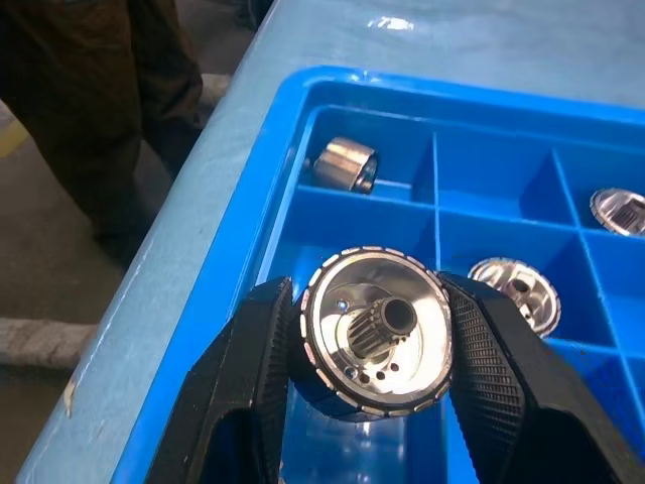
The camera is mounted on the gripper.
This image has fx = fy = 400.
Of the shiny silver metal roller at pixel (376, 332) and point (618, 180), the lower depth value goes to the shiny silver metal roller at pixel (376, 332).
The shiny silver metal roller at pixel (376, 332) and point (272, 314) sit about 21 mm from each other.
By my estimate, point (315, 330) is 84 mm from the camera.
Point (325, 37) is more remote from the camera than point (303, 194) by 179 mm.
